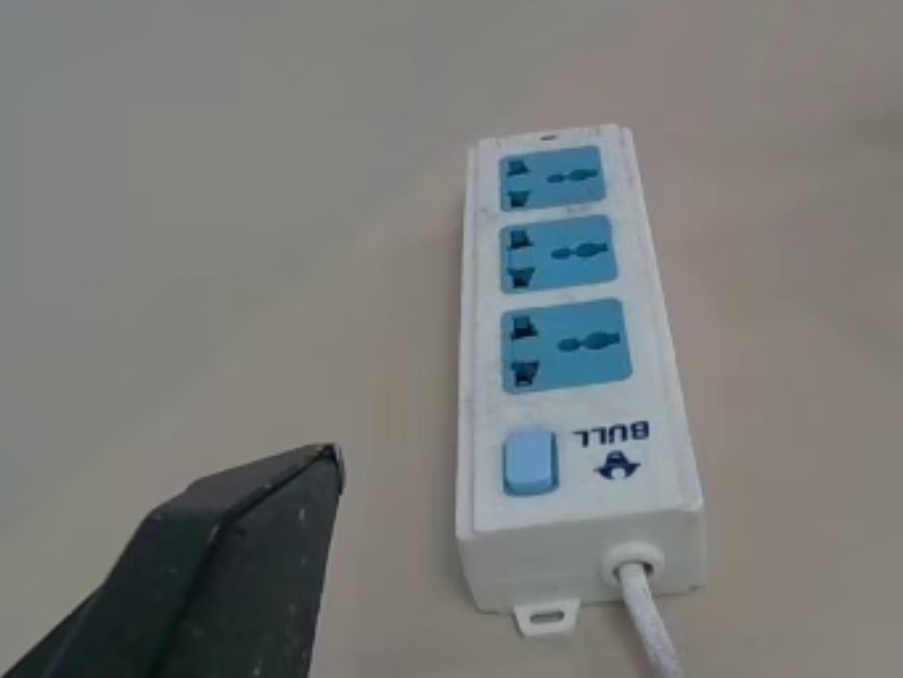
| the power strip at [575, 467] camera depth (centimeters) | 24.7 |
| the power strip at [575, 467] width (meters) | 0.056 |
